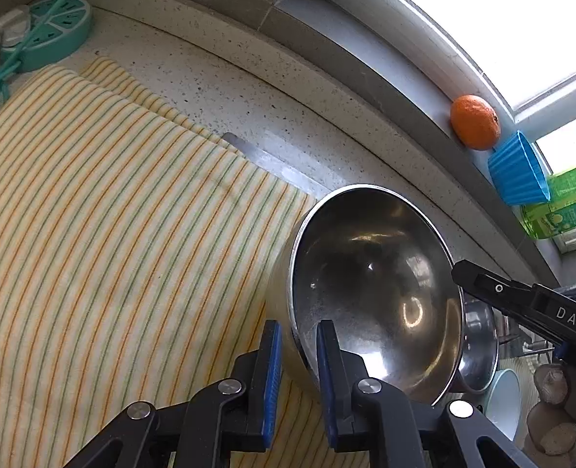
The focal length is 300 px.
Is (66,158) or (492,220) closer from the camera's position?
(66,158)

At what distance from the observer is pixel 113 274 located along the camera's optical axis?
6.07 inches

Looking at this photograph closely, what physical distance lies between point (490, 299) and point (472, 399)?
13.2 cm

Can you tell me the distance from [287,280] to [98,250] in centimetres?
11.8

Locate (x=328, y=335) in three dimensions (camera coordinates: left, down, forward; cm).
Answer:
(-1.5, 3.7, 10.3)

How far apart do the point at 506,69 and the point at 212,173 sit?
444 millimetres

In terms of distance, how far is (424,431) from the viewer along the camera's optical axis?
0.06 metres

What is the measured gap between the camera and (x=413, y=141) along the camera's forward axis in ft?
1.08

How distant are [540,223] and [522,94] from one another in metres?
0.21

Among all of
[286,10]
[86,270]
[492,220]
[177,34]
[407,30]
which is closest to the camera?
[86,270]

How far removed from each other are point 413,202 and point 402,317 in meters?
0.22

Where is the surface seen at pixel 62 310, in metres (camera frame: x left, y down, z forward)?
(0.130, 0.041, 0.132)

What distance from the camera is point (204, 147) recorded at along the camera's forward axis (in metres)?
0.21

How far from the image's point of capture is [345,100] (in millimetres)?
303

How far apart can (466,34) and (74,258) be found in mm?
503

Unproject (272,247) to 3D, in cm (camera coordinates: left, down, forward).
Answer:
(1.1, 0.9, 21.3)

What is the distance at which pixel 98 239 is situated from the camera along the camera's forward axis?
15.6cm

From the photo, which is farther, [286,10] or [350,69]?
[350,69]

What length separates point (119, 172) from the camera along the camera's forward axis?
175 millimetres

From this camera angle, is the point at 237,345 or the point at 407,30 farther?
the point at 407,30

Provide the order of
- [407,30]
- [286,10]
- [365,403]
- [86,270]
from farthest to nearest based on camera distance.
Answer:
1. [407,30]
2. [286,10]
3. [86,270]
4. [365,403]

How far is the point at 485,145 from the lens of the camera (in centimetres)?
30.2

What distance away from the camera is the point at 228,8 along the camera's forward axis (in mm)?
247
